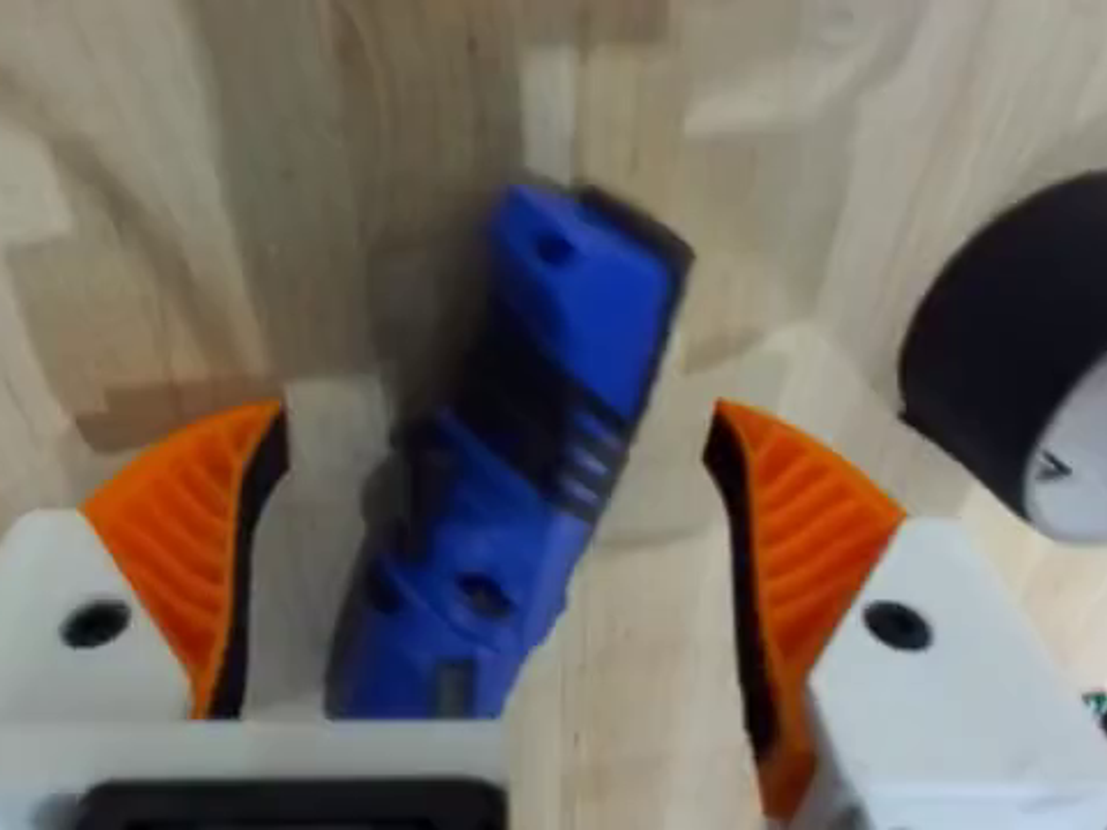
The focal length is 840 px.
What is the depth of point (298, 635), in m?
0.242
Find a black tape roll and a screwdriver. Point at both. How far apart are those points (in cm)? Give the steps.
Black tape roll: at (1064, 346), depth ≈ 19.0 cm
Screwdriver: at (510, 439), depth ≈ 17.9 cm
Difference across the image ≈ 12.7 cm
Depth difference = 19.0 - 17.9 = 1.1 cm
Distance = √(difference across the image² + depth difference²) = √(12.7² + 1.1²) = 12.7 cm
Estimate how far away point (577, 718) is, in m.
0.302
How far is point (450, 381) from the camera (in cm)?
20.5
